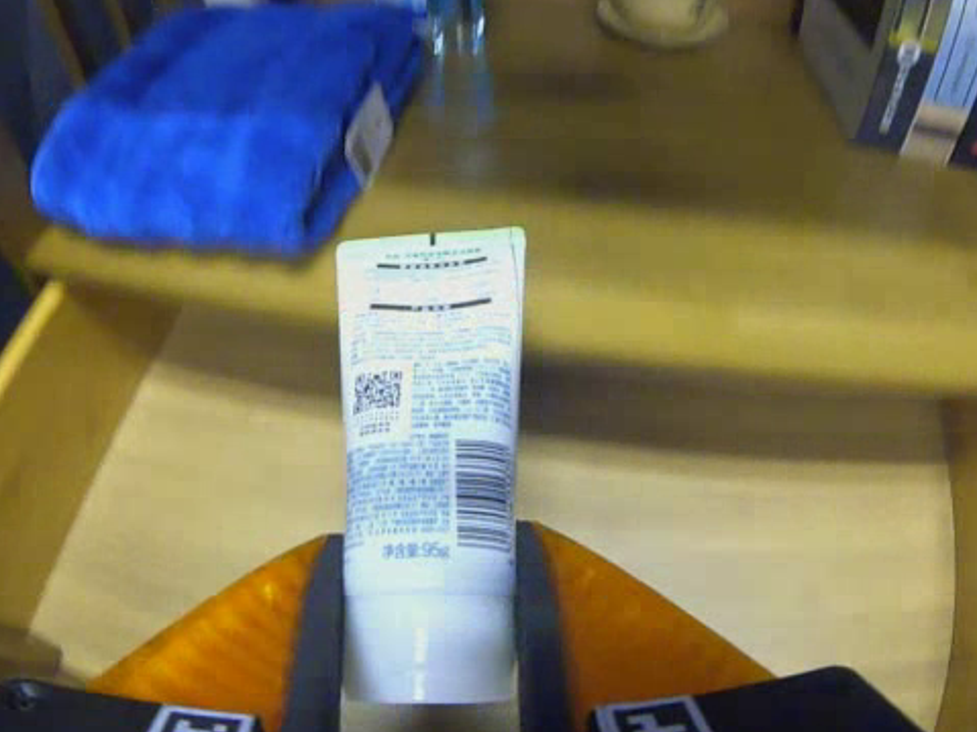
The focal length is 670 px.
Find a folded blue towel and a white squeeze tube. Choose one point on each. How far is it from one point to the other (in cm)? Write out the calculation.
Folded blue towel: at (219, 121), depth: about 28.4 cm
White squeeze tube: at (431, 457), depth: about 13.2 cm
Difference across the image: about 15.5 cm
Depth difference = 28.4 - 13.2 = 15.2 cm
Straight-line distance = sqrt(difference across the image^2 + depth difference^2) = sqrt(15.5^2 + 15.2^2) = 21.7 cm
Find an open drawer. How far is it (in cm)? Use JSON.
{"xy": [168, 478], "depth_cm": 32.0}
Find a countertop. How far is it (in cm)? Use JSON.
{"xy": [739, 213], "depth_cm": 28.4}
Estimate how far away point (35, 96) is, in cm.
83.9
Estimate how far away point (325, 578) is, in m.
0.121
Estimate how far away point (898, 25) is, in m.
0.248
